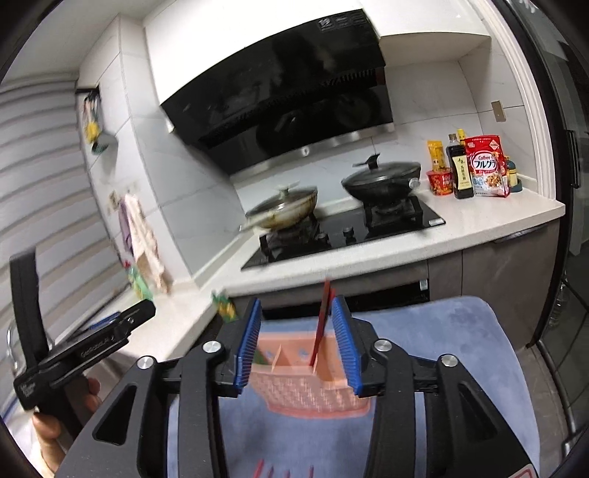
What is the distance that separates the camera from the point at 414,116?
0.879 metres

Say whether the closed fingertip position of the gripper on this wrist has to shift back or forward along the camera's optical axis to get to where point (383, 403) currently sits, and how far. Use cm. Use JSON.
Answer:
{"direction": "back", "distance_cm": 7.7}

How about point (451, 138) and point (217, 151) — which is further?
point (217, 151)

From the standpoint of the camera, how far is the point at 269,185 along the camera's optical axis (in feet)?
3.963

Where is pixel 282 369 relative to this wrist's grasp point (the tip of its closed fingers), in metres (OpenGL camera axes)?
(-0.018, -0.119, -0.131)

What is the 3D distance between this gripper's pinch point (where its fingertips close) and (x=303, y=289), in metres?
0.596

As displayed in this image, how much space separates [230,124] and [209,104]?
152mm

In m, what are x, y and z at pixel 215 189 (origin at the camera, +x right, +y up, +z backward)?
(-0.408, 0.294, -1.076)

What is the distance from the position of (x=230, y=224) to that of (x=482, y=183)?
120.0cm

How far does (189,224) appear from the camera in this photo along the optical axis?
0.869 m

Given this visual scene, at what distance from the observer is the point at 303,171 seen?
113.4 centimetres

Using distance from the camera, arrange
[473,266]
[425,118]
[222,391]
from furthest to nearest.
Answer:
[425,118] → [473,266] → [222,391]

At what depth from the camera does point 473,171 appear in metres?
0.682

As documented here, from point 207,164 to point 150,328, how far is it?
81.9 cm

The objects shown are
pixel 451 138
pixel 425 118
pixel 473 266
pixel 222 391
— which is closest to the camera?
pixel 222 391

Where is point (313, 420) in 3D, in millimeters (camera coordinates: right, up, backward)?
(29, -285, -296)

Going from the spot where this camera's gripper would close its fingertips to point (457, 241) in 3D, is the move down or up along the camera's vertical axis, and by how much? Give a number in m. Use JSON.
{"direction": "up", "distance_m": 0.054}

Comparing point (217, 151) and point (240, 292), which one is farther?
point (217, 151)

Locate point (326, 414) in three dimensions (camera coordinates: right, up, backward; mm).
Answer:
(49, -270, -293)

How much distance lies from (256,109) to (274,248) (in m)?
0.580

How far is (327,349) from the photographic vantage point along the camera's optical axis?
30.2 cm

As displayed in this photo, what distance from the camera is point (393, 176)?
66.3cm

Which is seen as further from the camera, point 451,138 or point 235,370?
point 451,138

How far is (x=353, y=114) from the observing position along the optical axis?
852 millimetres

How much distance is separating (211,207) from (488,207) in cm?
117.5

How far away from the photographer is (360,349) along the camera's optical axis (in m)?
0.078

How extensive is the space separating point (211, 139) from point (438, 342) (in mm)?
1130
